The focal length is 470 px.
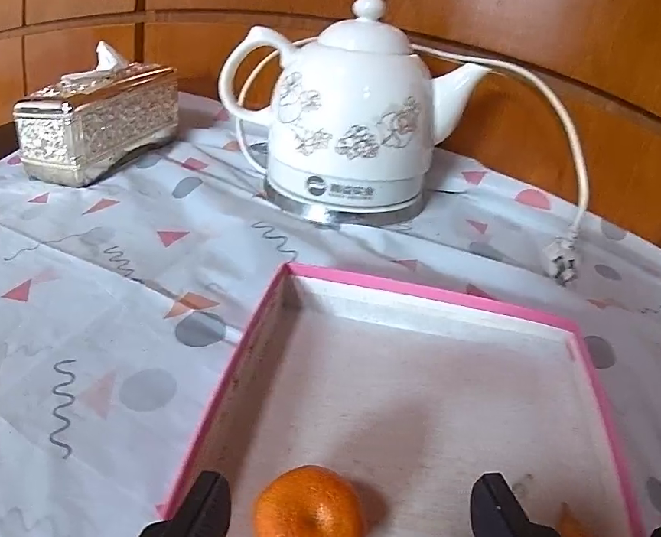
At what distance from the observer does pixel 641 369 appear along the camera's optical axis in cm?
27.5

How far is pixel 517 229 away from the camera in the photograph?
17.34 inches

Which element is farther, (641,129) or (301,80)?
(641,129)

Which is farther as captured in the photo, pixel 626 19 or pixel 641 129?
pixel 641 129

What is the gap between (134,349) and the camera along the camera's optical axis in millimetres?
248

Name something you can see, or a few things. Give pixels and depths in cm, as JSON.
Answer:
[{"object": "orange", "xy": [309, 531], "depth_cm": 13.7}, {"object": "tray", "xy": [434, 305], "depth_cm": 27.8}]

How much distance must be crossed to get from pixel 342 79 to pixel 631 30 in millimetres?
303

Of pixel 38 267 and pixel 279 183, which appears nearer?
pixel 38 267

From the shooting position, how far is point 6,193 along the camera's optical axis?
0.42 meters

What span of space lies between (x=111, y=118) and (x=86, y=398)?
0.34 meters

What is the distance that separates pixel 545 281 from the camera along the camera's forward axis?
328 millimetres

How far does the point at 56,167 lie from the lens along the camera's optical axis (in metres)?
0.43

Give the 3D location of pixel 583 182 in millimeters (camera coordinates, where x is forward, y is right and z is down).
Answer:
(343, 204, -79)

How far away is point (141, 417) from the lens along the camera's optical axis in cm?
20.9

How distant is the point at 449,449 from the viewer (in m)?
0.21

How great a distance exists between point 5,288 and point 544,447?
0.37 m

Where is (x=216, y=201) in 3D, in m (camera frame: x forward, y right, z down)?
(0.400, -0.098, -0.060)

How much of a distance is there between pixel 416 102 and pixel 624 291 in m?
0.26
